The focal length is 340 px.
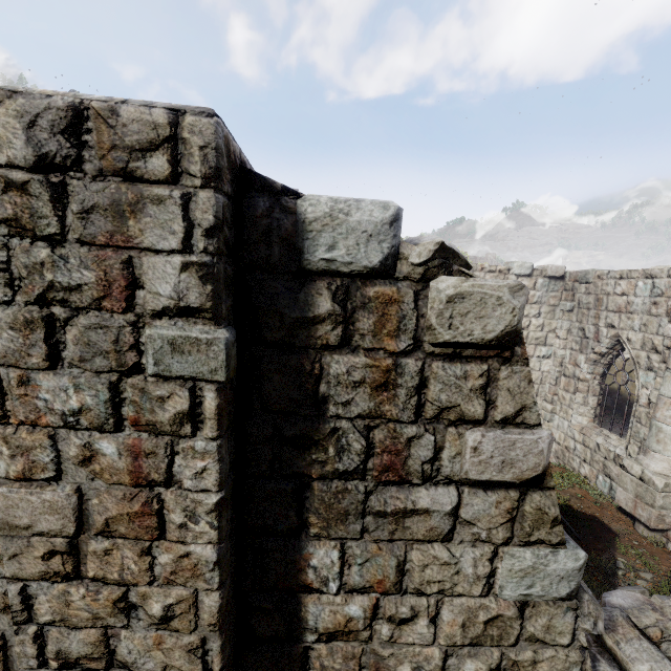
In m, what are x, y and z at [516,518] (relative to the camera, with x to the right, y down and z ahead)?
(1.34, 1.36, 2.49)

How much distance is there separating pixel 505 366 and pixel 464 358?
29cm

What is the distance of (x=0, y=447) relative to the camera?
6.06 ft

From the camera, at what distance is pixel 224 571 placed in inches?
82.6

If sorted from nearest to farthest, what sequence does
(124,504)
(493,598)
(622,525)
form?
1. (124,504)
2. (493,598)
3. (622,525)

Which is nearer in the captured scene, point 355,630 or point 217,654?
point 217,654

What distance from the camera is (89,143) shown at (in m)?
1.58

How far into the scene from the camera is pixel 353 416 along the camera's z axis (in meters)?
2.30

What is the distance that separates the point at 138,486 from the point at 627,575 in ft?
31.5

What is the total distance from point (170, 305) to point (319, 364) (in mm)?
957

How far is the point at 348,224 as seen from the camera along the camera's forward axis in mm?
2023

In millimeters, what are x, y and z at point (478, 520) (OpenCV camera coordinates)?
(1058, 1368, 2480)

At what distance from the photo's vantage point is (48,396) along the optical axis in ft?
5.91

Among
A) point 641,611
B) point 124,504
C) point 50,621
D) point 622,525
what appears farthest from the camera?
point 622,525

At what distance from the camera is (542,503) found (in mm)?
2471

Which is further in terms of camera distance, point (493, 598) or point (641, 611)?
point (641, 611)

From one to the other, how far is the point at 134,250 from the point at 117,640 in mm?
2403

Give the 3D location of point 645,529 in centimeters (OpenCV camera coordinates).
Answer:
(749, 470, 811)

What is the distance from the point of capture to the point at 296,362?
2.22m

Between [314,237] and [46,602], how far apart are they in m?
2.75

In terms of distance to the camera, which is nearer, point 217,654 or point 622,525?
point 217,654

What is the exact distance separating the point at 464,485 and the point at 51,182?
3039 millimetres

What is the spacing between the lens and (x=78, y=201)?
5.34ft
